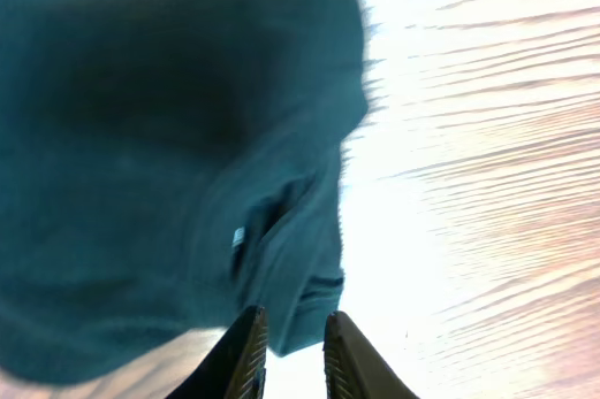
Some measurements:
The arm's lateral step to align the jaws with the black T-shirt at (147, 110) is 6.7 centimeters to the left.
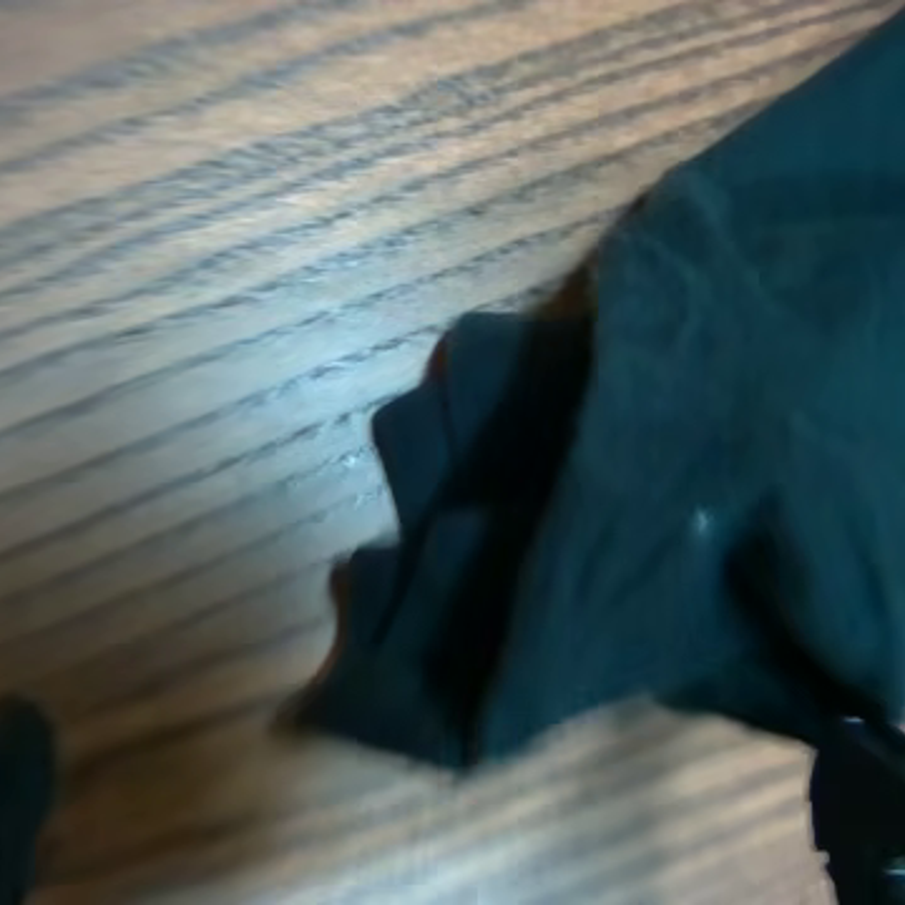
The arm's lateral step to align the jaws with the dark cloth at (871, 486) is 7.6 centimeters to the right.
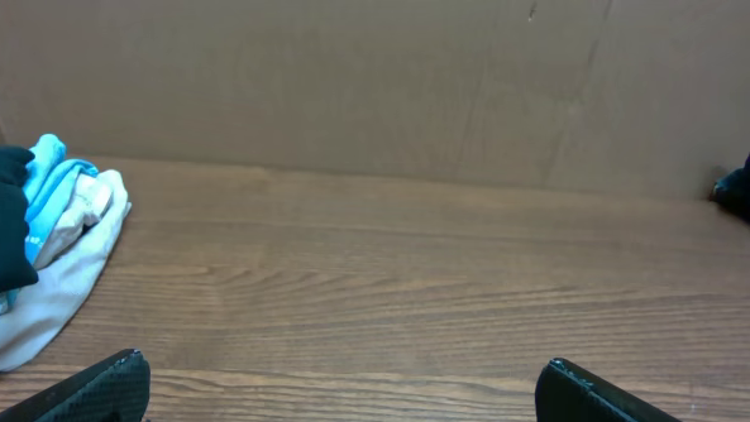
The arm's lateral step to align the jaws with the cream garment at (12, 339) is 22.0 centimeters to the left.
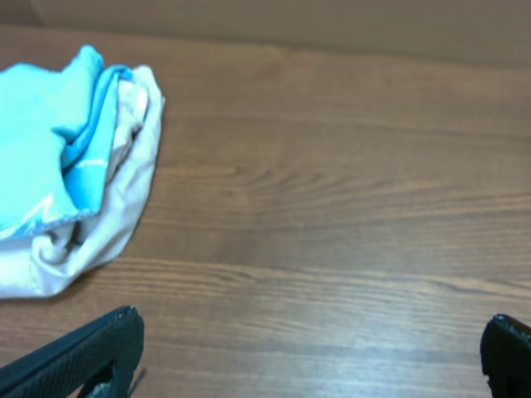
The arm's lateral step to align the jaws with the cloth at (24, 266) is 23.5 centimeters to the left.
